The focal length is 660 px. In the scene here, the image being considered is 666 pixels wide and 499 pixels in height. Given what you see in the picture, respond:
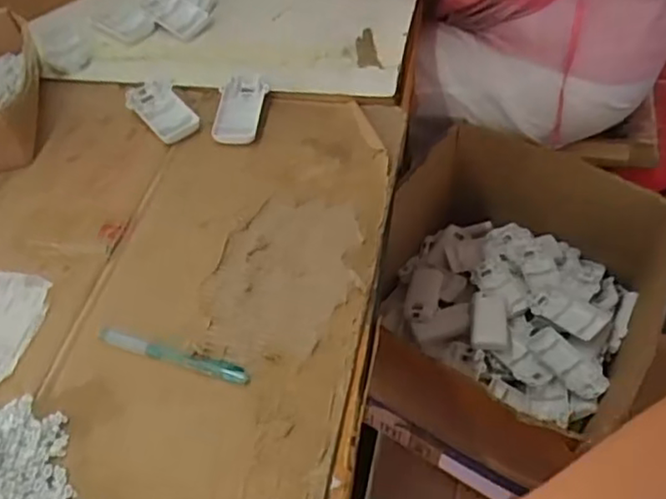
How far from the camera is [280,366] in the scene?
50.3 cm

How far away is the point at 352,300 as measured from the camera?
0.541 metres

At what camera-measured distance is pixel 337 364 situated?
0.503 meters

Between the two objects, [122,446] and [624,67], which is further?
[624,67]

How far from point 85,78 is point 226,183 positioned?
0.247 m

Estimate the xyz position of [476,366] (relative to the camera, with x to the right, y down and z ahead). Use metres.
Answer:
(0.169, 0.138, 0.784)

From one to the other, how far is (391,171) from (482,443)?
1.016 feet

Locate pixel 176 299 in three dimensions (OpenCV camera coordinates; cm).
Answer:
(-13.0, 4.2, 54.4)

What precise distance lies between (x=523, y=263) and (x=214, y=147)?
1.413ft

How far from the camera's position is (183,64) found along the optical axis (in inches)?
28.82

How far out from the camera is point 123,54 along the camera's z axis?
2.484 feet

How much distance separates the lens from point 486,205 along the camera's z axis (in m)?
0.896

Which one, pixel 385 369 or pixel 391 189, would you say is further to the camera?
pixel 385 369

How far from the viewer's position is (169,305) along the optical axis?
540 millimetres

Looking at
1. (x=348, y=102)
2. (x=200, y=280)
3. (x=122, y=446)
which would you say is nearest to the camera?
(x=122, y=446)

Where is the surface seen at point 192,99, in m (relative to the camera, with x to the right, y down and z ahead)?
(-0.150, -0.159, 0.698)

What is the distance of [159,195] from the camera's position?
0.625m

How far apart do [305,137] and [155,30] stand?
0.846ft

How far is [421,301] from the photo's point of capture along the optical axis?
842 millimetres

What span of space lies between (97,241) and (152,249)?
0.055 meters

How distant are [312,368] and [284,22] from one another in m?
0.446

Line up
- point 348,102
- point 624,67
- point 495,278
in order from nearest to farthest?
point 348,102
point 624,67
point 495,278
